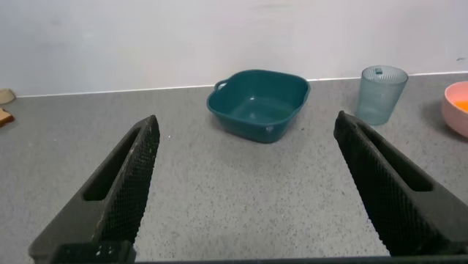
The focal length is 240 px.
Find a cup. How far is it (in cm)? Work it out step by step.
Pixel: (381, 94)
Edge pixels: (359, 84), (396, 102)
Size in the image = sqrt((396 - 359)^2 + (102 - 84)^2) = 41 px
True size: about 8.1 cm
Distance = focal length * true size / size in the image = 240 * 8.1 / 41 = 47.4 cm
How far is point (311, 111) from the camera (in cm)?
59.7
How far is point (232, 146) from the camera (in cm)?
53.7
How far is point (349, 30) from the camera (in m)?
0.615
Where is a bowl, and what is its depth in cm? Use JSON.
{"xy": [456, 108], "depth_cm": 43.1}
